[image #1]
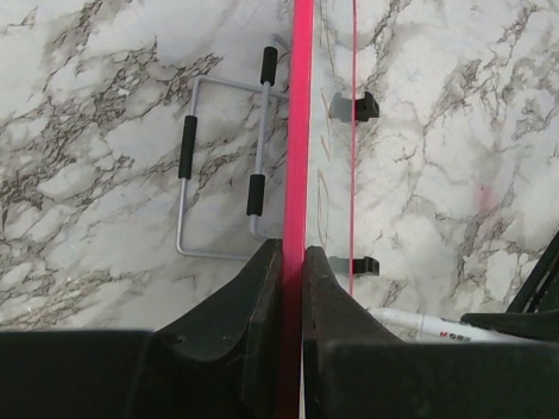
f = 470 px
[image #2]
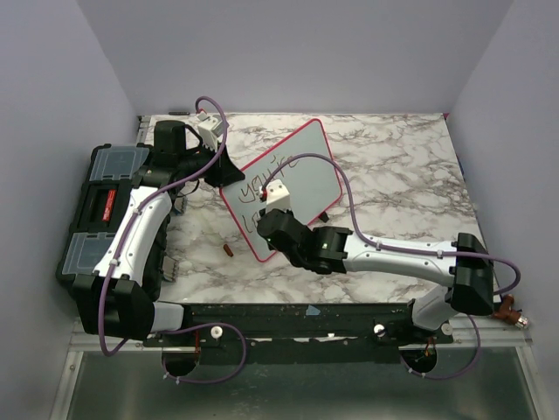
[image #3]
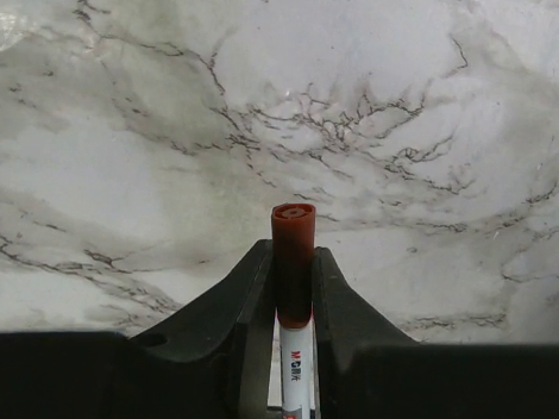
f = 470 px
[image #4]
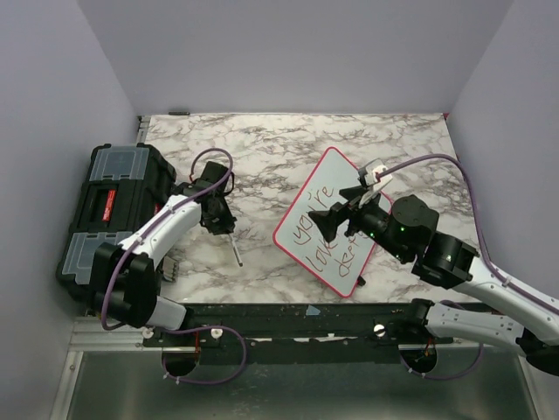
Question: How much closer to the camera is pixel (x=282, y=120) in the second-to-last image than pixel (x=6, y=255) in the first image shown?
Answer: 13.3 centimeters

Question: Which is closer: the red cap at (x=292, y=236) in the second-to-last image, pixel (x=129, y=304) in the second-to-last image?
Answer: The red cap at (x=292, y=236) in the second-to-last image

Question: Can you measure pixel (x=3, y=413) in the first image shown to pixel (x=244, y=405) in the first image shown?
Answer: 2.5 centimeters

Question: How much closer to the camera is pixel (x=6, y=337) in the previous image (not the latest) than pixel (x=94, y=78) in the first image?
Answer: 34.0 centimeters

